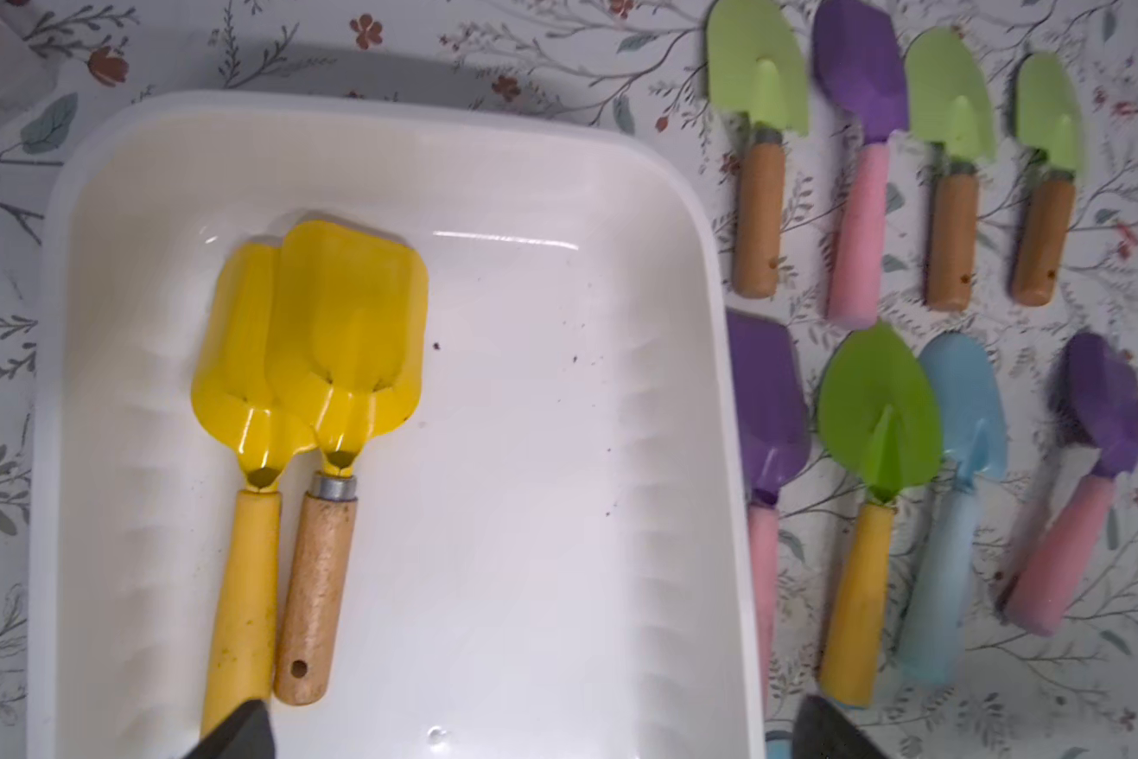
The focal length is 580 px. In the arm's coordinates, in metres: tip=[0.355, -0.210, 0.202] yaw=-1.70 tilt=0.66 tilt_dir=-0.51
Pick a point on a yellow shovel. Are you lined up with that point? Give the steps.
Yellow shovel: at (348, 315)
Where the gripper would land if it went straight down: (421, 573)
Offset right in the picture ≈ -0.035 m
Offset up in the picture ≈ 0.103 m
Picture right, in the arm's axes = (cos(yaw), sin(yaw)) = (cos(-1.70), sin(-1.70)) = (-0.129, -0.992)
Picture up, in the arm's axes = (-sin(yaw), cos(yaw)) = (0.992, -0.129)
Move = offset right · picture right + offset up · picture up = -0.035 · (-0.129, -0.992) + 0.103 · (0.992, -0.129) = (0.107, 0.021) m
Goal = tip + move = (0.355, -0.210) + (0.107, 0.021) = (0.462, -0.189) m
Distance to move = √(0.107² + 0.021²) = 0.109 m
Lined up (within 0.02 m)? 0.109 ≥ 0.02, so no
